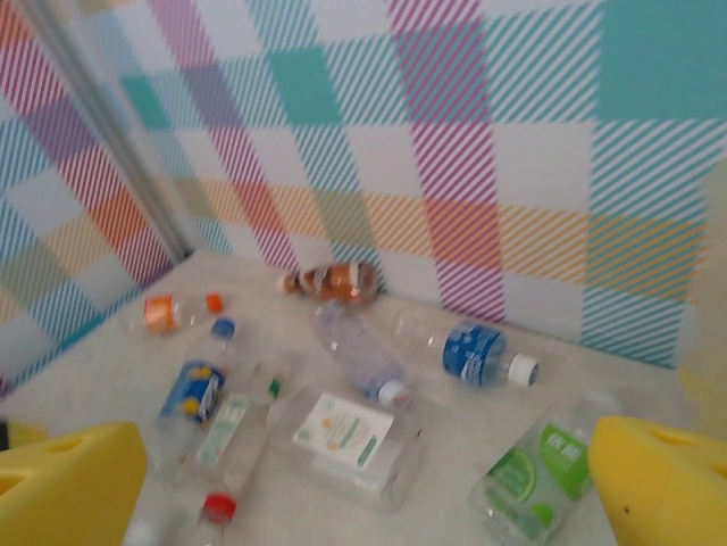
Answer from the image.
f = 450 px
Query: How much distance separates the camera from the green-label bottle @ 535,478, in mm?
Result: approximately 345 mm
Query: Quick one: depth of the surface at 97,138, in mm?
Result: approximately 786 mm
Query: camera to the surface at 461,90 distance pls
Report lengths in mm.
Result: approximately 407 mm
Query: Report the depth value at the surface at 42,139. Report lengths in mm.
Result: approximately 722 mm
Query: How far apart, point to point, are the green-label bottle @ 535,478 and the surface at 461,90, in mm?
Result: approximately 336 mm
